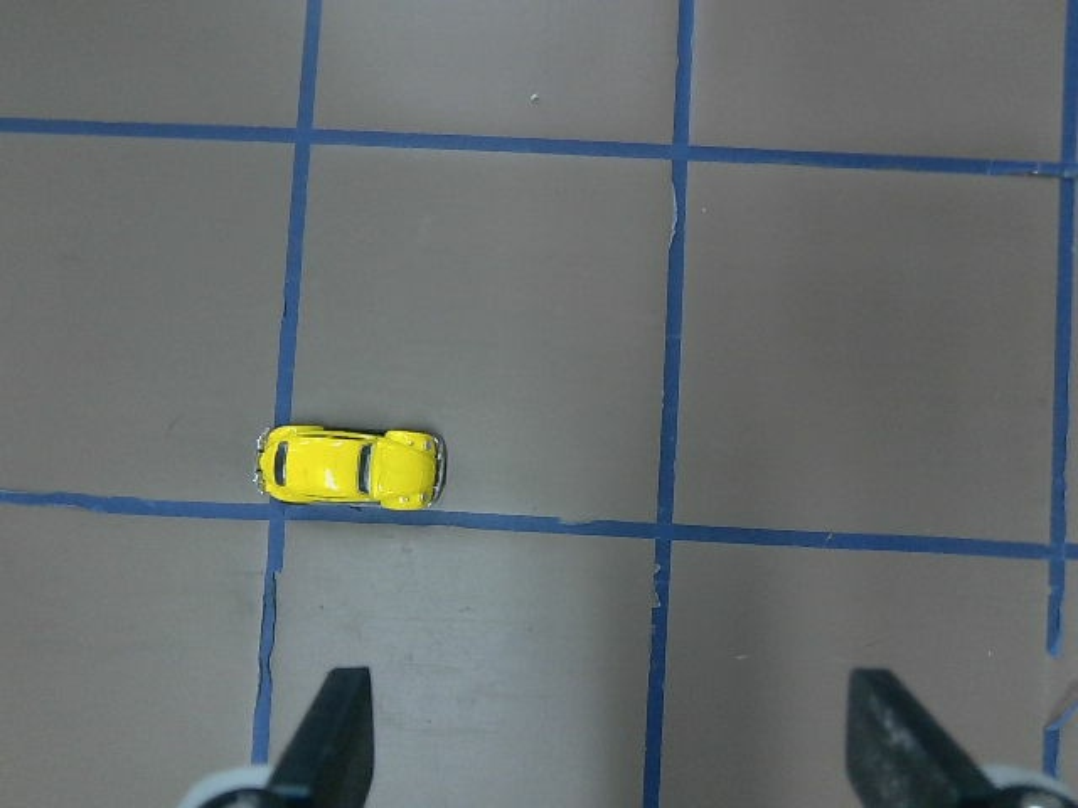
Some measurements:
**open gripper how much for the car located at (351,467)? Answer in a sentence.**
The width of the car located at (351,467) is 42 millimetres.

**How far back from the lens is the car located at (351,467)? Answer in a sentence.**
The z-distance from the camera to the car located at (351,467) is 453 millimetres.

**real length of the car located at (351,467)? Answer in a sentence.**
The longest side of the car located at (351,467) is approximately 110 millimetres.

